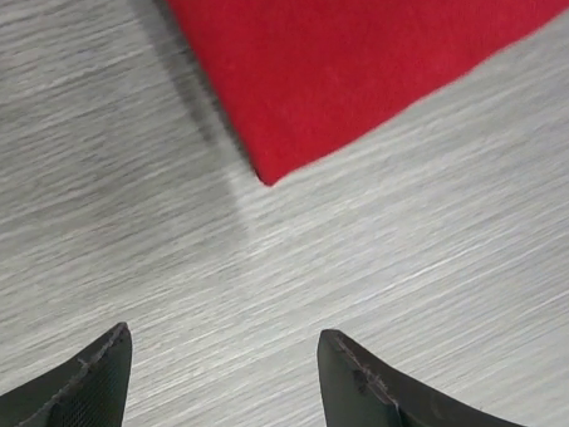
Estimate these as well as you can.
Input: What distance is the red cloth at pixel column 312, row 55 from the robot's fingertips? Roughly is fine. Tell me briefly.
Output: My estimate: 103 millimetres.
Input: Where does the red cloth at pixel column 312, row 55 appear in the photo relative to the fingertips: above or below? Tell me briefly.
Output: The red cloth at pixel column 312, row 55 appears above the fingertips in the photo.
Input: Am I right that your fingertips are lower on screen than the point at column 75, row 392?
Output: No.
